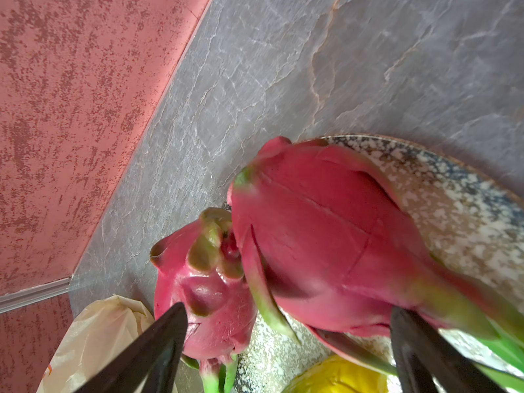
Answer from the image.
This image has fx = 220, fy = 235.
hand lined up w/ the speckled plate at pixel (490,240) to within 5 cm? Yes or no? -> No
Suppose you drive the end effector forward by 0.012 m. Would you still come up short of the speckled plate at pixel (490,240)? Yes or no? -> Yes
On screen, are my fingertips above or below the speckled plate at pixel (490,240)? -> Below
